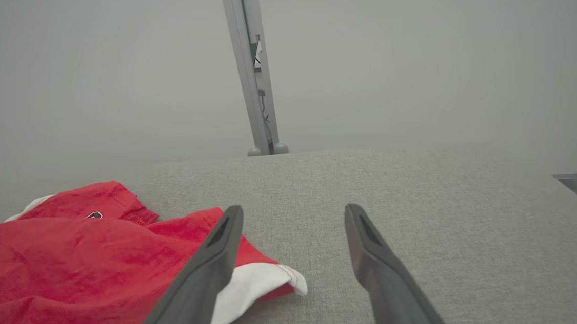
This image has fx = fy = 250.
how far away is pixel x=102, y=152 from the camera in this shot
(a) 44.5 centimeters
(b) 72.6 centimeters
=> b
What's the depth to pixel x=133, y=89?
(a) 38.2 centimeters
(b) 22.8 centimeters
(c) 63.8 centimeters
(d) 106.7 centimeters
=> c
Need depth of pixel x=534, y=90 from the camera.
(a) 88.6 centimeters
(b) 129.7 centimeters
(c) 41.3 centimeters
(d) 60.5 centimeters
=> d
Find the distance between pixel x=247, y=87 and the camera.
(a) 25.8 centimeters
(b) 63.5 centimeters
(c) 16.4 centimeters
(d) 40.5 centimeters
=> b
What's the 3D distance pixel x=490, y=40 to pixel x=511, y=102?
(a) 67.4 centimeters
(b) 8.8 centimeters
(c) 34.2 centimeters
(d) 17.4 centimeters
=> d
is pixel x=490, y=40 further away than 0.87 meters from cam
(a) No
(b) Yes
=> a
